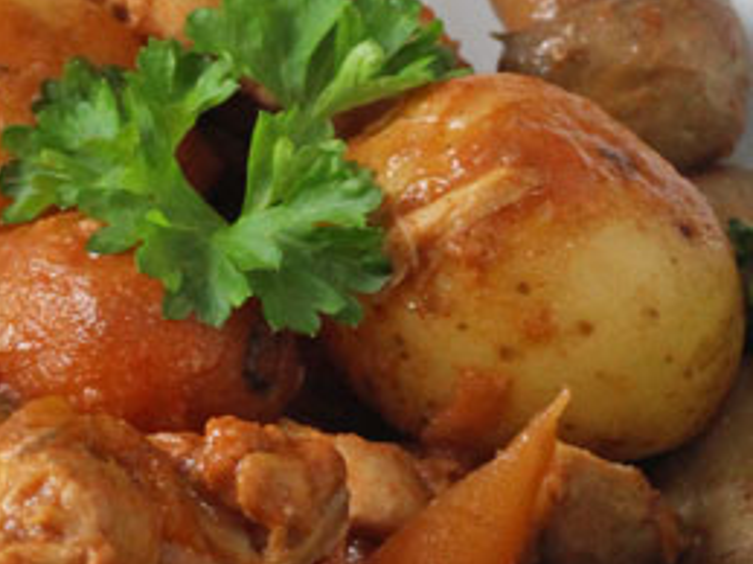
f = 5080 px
1. How much is the distance from the fresh parsley sprig @ (x=289, y=146) to the point at (x=327, y=68) (centimetres)?
Approx. 2.1 cm
2. How much is the distance from the point at (x=268, y=321) to the point at (x=568, y=236) (centimetres)?
Approx. 3.4 cm
3. What is the distance between the camera and the fresh parsley sprig @ (x=289, y=146) (centimetres)?
Approx. 54.4 cm
4. Tell me how far into the scene the point at (x=568, y=236) sits, measured from the camera. Answer in centimetres.
Approx. 54.5 cm
